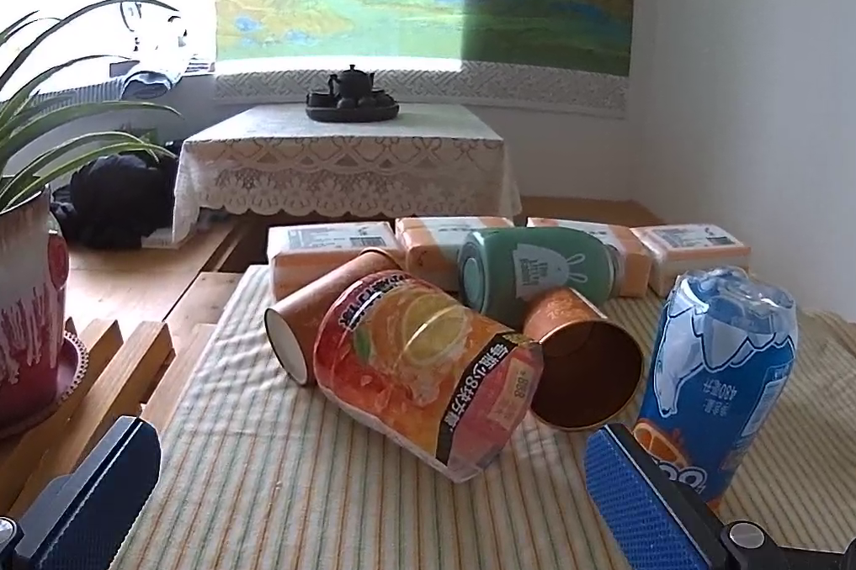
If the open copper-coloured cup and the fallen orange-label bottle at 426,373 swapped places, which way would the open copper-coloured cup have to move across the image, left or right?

left

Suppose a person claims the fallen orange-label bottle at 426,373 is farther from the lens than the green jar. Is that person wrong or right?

wrong

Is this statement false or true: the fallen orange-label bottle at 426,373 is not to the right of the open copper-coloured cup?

true

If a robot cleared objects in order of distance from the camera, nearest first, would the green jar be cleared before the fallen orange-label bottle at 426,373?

no

